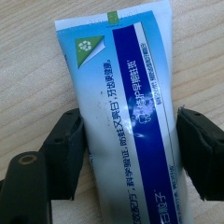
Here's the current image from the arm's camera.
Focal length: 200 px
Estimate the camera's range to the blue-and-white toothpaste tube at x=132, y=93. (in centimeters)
8.5 cm.

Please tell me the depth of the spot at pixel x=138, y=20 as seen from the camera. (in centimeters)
9.9 cm.

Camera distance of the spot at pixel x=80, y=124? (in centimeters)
8.1 cm.

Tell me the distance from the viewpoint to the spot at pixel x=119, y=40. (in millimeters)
96 mm.

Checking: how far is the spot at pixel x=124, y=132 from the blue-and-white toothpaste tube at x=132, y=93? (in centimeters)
1.7 cm.

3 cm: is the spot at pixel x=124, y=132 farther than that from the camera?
Yes.

